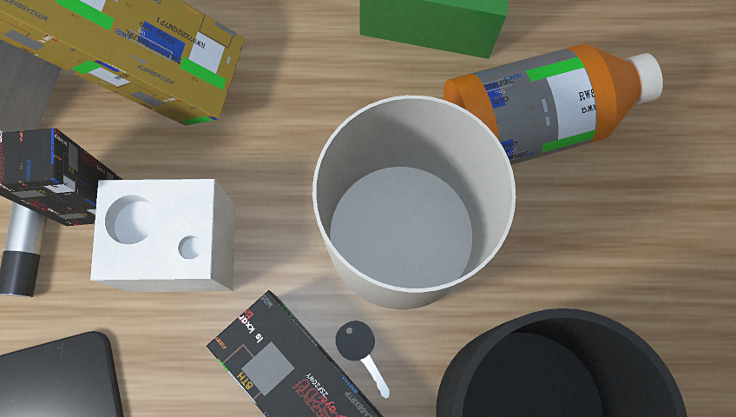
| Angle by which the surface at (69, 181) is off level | 90 degrees |
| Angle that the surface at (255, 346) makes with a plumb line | 90 degrees |
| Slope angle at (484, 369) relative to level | 0 degrees |
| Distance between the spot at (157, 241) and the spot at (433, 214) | 17.2 cm |
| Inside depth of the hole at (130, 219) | 1.5 cm |
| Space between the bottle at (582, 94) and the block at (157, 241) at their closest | 14.9 cm |
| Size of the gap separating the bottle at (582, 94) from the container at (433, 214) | 0.7 cm |
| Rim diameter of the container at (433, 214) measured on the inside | 9.4 cm |
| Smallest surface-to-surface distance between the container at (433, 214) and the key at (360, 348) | 1.3 cm |
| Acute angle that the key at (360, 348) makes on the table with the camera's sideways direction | 51 degrees |
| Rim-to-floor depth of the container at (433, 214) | 11.4 cm |
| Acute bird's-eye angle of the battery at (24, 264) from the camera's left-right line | 86 degrees |
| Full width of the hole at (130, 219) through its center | 2.8 cm |
